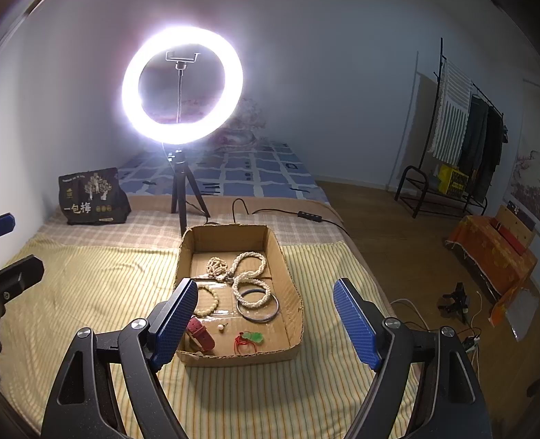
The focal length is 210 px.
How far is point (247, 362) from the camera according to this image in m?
0.228

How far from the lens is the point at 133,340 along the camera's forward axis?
0.057 metres

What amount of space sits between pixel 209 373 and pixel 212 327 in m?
0.077

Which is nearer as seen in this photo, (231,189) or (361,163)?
(231,189)

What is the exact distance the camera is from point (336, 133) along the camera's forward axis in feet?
5.423

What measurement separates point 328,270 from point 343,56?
5.710 ft

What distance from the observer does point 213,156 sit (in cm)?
107.6

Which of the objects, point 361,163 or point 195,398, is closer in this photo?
point 195,398

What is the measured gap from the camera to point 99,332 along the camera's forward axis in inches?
8.73

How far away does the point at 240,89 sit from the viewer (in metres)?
0.363

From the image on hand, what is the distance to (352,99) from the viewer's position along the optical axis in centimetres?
148.4

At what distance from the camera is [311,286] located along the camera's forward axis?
38.4 centimetres

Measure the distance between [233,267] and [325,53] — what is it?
1746 millimetres

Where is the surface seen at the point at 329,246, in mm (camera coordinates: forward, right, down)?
(486, 142, 65)

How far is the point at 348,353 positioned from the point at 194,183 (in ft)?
1.602

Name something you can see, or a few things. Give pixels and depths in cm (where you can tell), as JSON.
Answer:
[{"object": "shallow cardboard box", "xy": [290, 288], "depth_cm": 31.3}, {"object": "ring light", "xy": [182, 85]}, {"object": "red leather watch strap", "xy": [201, 334], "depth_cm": 22.2}, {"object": "striped yellow bedspread", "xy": [98, 281], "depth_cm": 30.6}, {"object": "thin metal bangle", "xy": [258, 310]}, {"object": "long pearl necklace", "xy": [251, 271]}]

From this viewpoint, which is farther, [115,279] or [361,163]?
[361,163]

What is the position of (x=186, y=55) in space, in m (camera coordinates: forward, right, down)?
(0.296, -0.160, -0.322)
